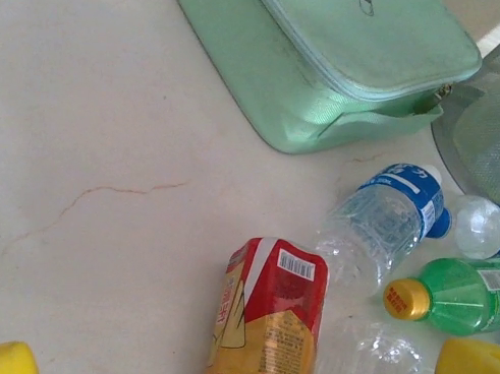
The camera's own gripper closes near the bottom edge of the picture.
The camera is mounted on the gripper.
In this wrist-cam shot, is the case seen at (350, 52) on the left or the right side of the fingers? right
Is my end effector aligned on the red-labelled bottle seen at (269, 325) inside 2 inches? no
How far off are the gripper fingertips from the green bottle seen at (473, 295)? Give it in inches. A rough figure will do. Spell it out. eleven inches
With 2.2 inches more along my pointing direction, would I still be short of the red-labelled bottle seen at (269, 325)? yes
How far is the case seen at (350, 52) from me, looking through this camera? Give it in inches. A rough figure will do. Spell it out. twelve inches
